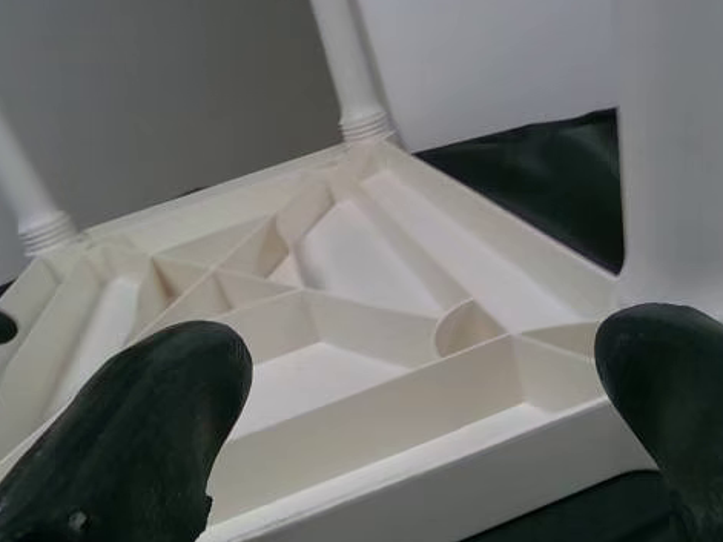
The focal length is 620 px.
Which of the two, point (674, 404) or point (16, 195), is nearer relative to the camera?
point (674, 404)

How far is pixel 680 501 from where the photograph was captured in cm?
8.2

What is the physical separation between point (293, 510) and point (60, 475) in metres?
0.151

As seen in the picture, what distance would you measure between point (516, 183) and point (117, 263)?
1.180ft

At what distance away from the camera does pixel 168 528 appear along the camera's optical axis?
73 millimetres

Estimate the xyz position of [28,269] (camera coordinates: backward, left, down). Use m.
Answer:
(-0.548, 0.292, -0.001)

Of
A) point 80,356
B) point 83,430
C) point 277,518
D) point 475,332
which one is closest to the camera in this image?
point 83,430

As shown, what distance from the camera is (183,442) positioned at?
0.076 metres

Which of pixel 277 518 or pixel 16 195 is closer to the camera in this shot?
pixel 277 518

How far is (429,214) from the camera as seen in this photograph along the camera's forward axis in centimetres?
49.7

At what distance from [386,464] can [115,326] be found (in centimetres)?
29.8

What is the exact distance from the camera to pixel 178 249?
0.554m

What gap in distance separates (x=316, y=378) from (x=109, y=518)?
0.871ft

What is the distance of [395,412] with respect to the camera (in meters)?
0.241

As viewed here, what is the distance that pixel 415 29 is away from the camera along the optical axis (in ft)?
1.877

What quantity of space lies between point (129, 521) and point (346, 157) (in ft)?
1.911

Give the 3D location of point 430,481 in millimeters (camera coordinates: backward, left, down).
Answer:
(-203, -23, 69)

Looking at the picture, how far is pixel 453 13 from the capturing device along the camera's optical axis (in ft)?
1.789

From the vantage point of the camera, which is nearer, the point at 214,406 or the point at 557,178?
the point at 214,406

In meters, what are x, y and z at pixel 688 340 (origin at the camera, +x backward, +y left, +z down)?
(-0.080, -0.043, 0.009)

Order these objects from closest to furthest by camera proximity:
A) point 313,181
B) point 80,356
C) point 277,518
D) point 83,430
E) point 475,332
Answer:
point 83,430, point 277,518, point 475,332, point 80,356, point 313,181

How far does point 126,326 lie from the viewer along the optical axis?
46.1 cm

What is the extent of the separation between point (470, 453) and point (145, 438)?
0.502ft
